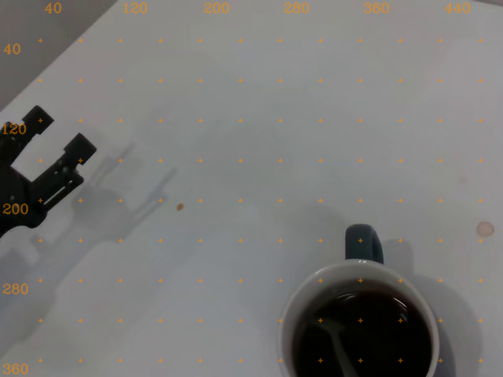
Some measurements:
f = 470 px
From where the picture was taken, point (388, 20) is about 451 mm away.
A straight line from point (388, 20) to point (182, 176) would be 243 mm long.
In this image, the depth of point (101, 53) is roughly 589 mm.
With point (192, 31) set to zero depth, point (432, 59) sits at -142 mm.
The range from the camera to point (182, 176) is 435 mm.
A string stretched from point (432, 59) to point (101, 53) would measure 389 mm.
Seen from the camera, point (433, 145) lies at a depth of 365 mm.
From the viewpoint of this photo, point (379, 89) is 412 mm away.
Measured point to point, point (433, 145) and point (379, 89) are 77 mm apart.
